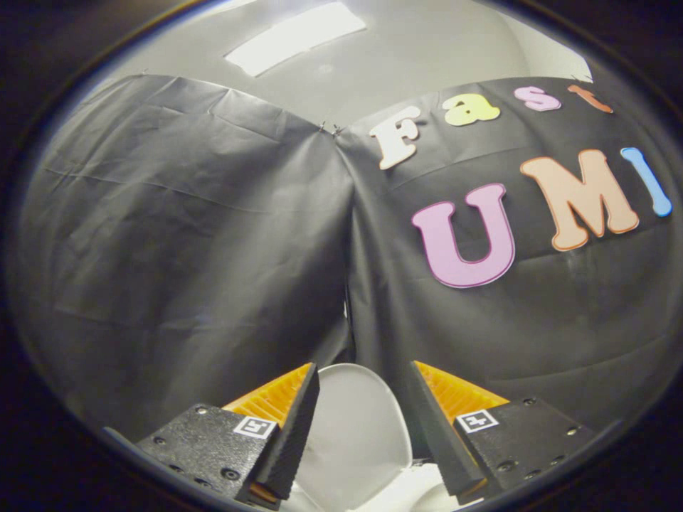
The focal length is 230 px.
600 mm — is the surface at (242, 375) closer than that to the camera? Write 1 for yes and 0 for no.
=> 1
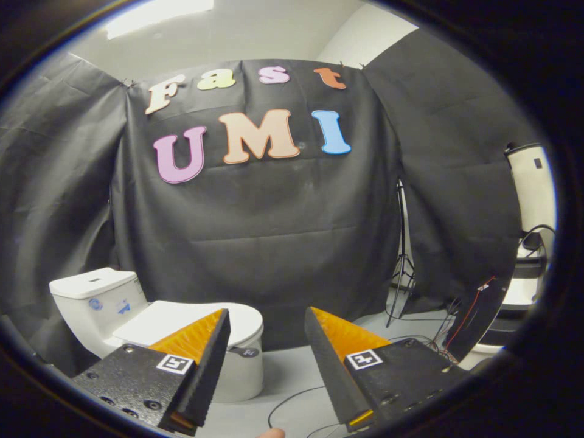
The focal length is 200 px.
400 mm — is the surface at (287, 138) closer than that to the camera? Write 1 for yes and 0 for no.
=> 0
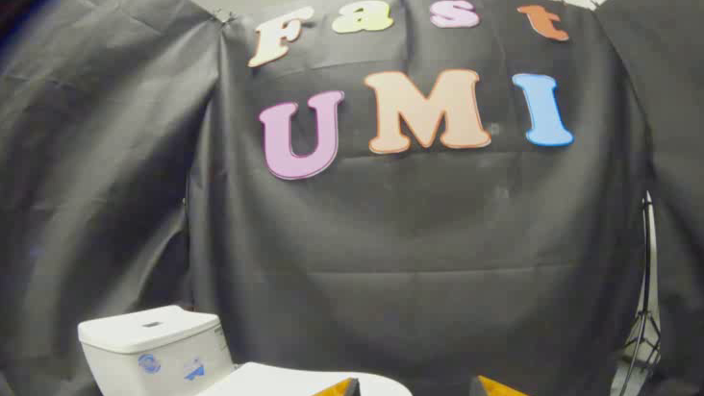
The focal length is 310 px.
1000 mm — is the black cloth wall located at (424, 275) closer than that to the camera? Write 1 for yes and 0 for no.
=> 1
